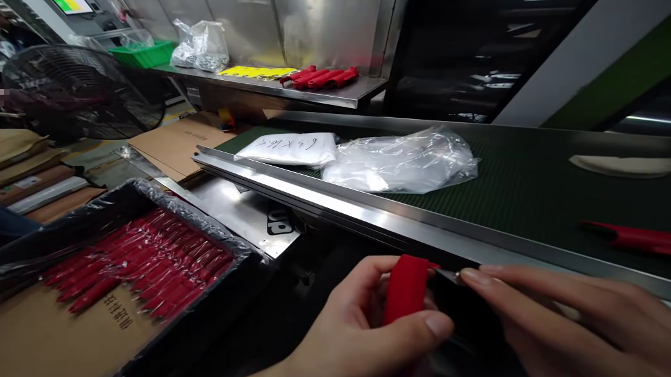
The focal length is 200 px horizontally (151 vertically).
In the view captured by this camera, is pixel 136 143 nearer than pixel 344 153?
No

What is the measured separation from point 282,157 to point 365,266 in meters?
0.363

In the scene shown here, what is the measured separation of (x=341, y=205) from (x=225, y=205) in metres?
0.504

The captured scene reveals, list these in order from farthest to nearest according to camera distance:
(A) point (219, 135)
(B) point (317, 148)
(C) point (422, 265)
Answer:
1. (A) point (219, 135)
2. (B) point (317, 148)
3. (C) point (422, 265)

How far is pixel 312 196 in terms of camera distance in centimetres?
38.8

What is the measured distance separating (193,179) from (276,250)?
482 millimetres

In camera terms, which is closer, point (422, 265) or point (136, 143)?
point (422, 265)

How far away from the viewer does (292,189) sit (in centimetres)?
40.8

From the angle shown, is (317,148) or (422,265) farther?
(317,148)

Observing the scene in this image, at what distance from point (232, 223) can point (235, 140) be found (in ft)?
1.205

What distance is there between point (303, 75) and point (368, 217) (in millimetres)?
466

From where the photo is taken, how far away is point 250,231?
601 mm

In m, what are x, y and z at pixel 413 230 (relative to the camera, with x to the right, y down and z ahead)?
(0.108, 0.078, 0.304)

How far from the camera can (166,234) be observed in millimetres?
541

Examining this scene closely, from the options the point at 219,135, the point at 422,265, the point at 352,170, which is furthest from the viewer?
the point at 219,135

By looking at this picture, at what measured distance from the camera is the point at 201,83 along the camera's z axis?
863mm

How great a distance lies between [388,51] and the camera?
1.423 ft

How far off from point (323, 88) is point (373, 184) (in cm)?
31.2

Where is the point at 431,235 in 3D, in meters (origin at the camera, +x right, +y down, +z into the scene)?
(0.129, 0.084, 0.297)

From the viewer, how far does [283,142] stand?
0.503 metres

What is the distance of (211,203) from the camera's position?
0.680m

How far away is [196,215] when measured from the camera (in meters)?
0.431

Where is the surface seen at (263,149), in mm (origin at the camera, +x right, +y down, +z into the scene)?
(-174, -127, 471)
